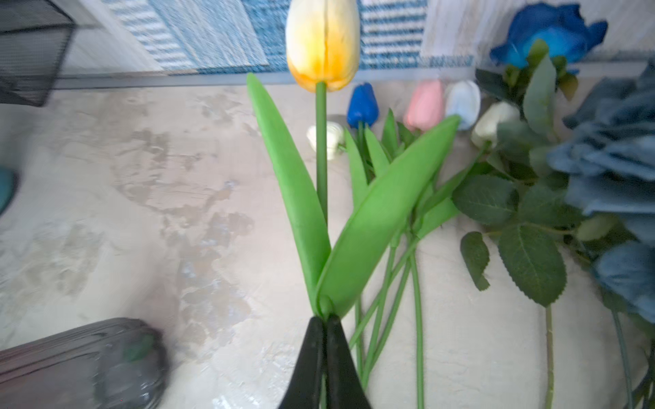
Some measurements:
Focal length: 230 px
1. How much is the distance from the leafy tulip stem at pixel column 321, row 88 to the blue tulip at pixel column 362, row 108 in m?
0.148 meters
2. How much is the distance from the pink tulip at pixel column 424, row 114 to the cream tulip at pixel column 317, row 54 in m?
0.153 meters
3. Measure the width of the blue tulip at pixel column 362, row 108 from the image. Use m.
0.029 meters
4. What is the depth value of the blue tulip at pixel column 362, row 108 in m?
0.234 meters
5. Order the leafy tulip stem at pixel column 321, row 88 and the white tulip at pixel column 501, row 112 by distance to the camera: which is closest?
the leafy tulip stem
